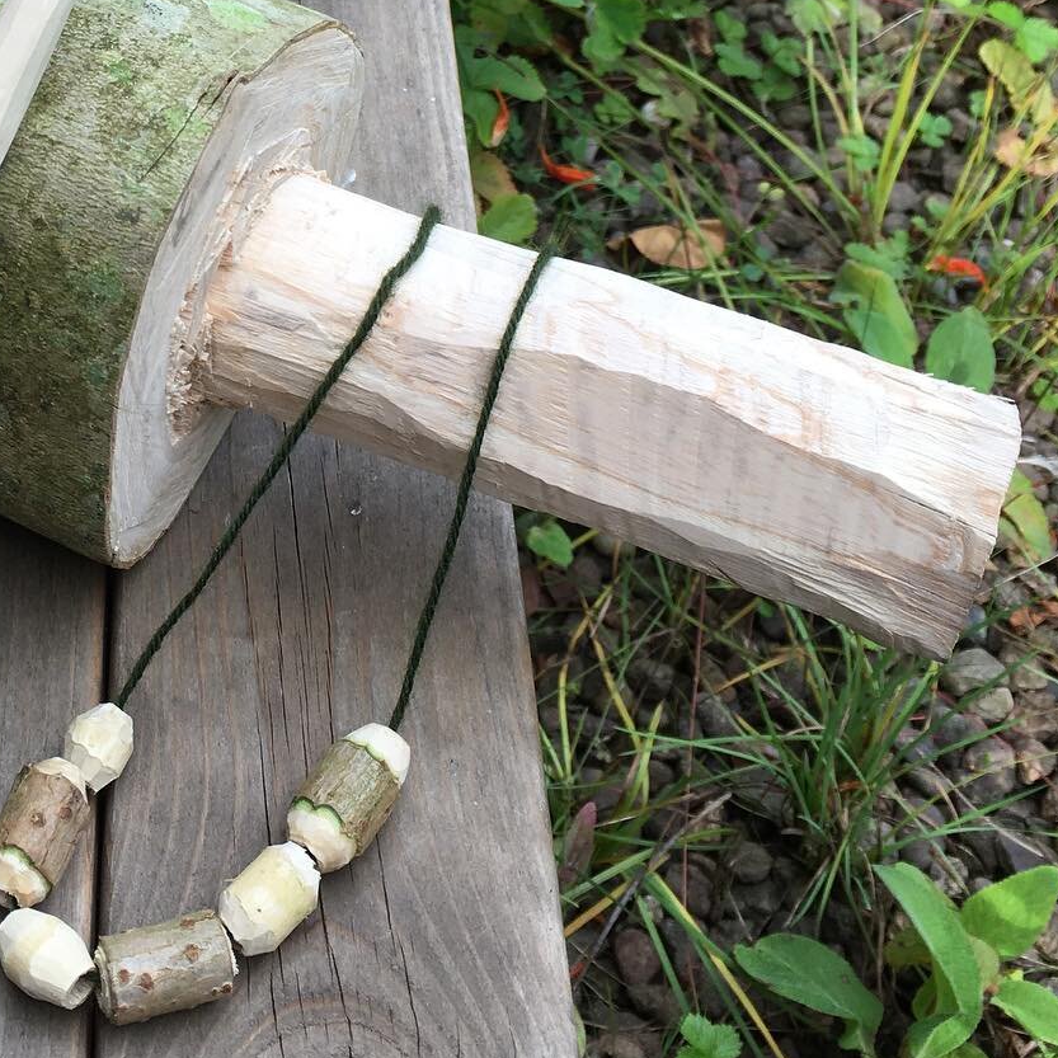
what depth is the wooden bead at pixel (34, 833) at 505 mm
the spot at pixel (247, 484) further than 780 mm from cam no
What is the depth value of the spot at pixel (179, 32)? 527 mm
Would you say the bark-covered bead at pixel (164, 967) sits under 900 mm away from the camera? yes
